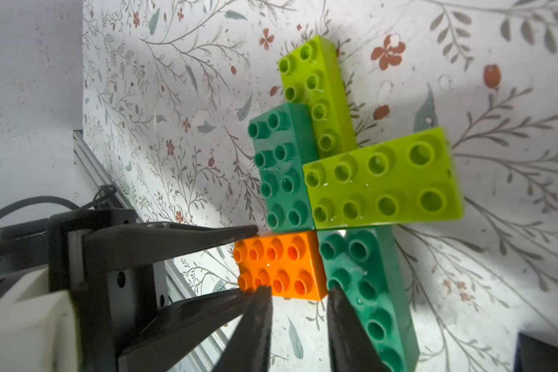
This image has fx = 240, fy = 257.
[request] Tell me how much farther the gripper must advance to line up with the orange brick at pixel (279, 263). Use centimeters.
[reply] 3.4
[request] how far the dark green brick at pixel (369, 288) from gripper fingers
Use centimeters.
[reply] 3.2
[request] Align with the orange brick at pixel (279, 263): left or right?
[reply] left
